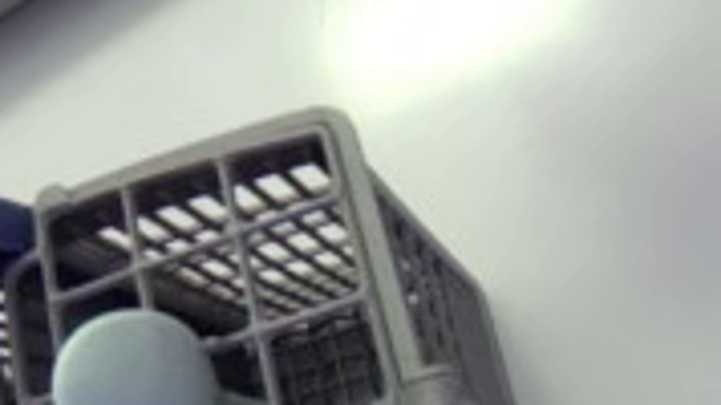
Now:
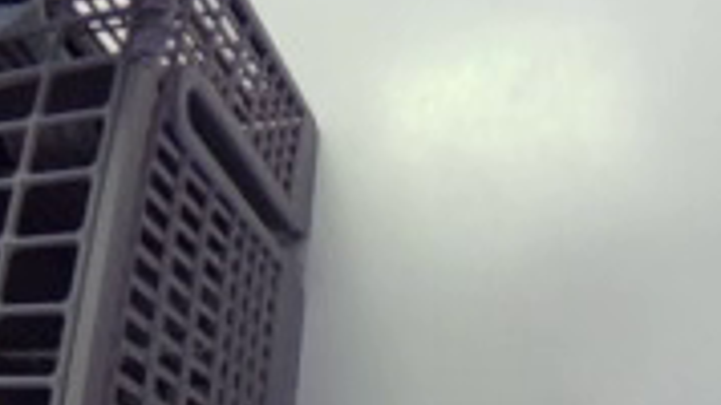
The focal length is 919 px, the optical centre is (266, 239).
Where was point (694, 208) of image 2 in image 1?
out of view
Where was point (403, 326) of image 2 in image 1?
out of view
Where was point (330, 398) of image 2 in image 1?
out of view
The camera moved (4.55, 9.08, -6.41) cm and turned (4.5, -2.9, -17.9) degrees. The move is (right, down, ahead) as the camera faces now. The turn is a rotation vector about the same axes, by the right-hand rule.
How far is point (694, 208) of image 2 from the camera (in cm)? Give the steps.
Same point in image 1: out of view, so can't triangulate
Depth: about 25.2 cm
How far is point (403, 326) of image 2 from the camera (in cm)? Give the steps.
Same point in image 1: out of view, so can't triangulate
Depth: about 27.0 cm
